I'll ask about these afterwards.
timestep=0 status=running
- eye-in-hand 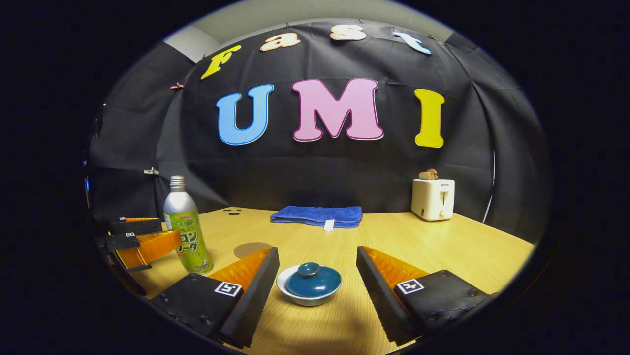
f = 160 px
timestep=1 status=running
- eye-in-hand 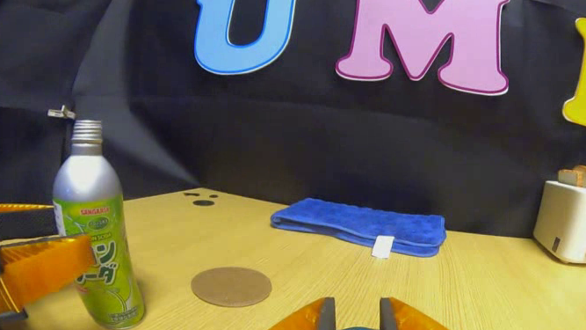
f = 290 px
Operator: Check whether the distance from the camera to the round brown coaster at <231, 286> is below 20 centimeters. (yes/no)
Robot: no
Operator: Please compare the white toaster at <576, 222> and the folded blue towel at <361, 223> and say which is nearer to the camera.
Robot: the white toaster
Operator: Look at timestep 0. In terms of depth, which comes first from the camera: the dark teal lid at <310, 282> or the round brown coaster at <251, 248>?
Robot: the dark teal lid
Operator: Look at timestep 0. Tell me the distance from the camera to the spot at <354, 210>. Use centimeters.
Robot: 68.3 centimeters
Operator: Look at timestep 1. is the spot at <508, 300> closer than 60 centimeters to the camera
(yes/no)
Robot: yes
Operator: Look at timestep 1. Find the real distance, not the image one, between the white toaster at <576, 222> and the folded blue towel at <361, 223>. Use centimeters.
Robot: 46.4 centimeters
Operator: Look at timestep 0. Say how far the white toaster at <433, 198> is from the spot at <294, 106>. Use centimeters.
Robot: 71.1 centimeters
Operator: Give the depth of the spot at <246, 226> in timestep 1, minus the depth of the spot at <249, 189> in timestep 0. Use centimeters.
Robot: -19.5 centimeters
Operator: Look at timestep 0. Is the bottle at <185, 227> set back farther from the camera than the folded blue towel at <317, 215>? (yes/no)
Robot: no
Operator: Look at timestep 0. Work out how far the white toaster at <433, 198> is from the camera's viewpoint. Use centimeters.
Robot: 45.8 centimeters
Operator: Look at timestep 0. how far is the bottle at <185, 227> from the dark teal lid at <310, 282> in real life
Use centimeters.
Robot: 19.4 centimeters
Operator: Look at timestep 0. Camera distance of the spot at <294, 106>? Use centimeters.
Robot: 62.9 centimeters
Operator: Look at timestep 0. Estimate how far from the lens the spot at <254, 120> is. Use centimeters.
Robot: 64.6 centimeters
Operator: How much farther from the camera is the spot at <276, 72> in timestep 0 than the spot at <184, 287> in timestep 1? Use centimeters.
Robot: 28.6 centimeters
